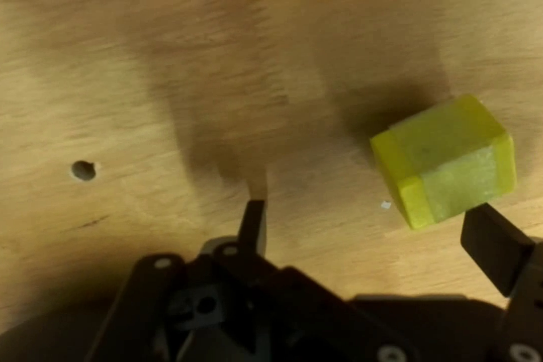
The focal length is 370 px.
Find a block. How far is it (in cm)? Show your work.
Position in the image: (444, 160)
Edges: (425, 110), (470, 209)
Span in pixels = sqrt((470 - 425)^2 + (209 - 110)^2) = 109 px
Real span: about 3.9 cm
Depth = focal length * real span / span in pixels = 370 * 3.9 / 109 = 13.2 cm
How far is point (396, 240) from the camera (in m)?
0.19
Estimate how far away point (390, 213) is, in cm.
18.4
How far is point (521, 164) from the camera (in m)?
0.18
